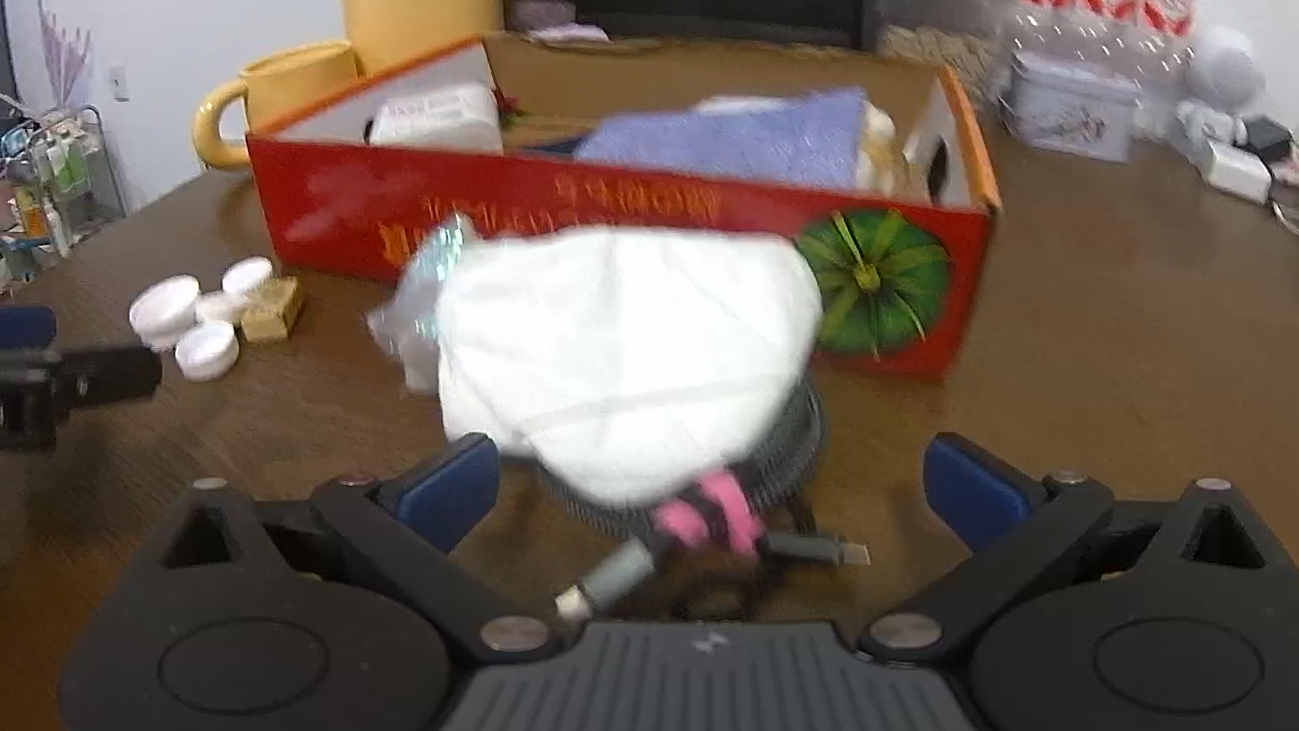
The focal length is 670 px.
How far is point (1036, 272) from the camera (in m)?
0.305
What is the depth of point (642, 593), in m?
0.155
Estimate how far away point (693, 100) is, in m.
0.431
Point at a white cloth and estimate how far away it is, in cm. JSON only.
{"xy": [625, 356], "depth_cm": 17.9}
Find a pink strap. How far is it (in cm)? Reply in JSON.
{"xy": [737, 513], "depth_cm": 15.9}
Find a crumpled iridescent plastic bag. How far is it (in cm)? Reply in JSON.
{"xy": [415, 303], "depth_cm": 18.0}
